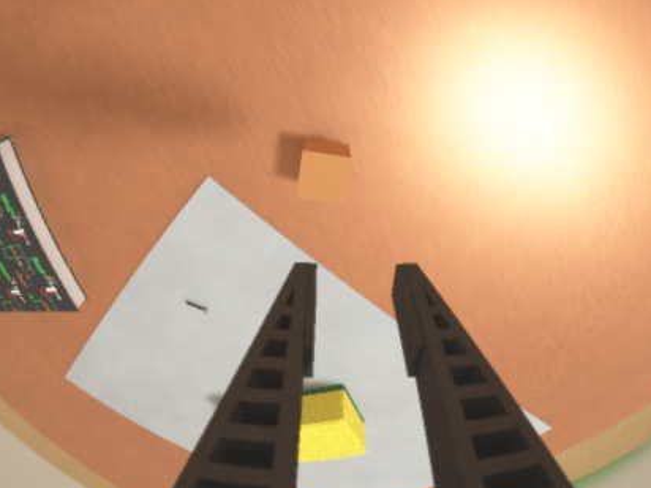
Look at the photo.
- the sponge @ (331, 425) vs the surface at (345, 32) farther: sponge @ (331, 425)
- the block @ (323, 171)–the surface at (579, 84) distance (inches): 6.7
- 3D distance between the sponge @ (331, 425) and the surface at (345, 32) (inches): 11.3
